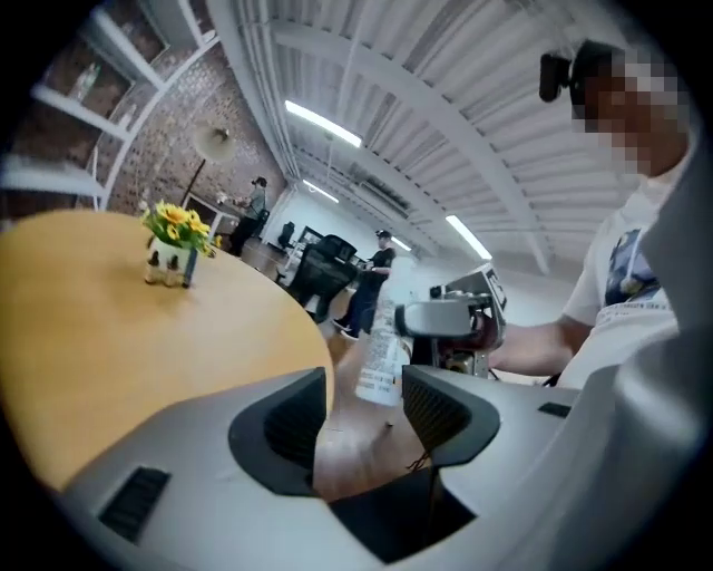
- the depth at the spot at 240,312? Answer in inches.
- 16.4 inches or so.
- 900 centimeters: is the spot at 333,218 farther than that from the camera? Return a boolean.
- False
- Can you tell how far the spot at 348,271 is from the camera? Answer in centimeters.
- Depth: 138.8 centimeters.
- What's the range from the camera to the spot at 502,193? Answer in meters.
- Depth: 1.558 meters.
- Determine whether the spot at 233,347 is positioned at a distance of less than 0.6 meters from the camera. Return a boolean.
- True
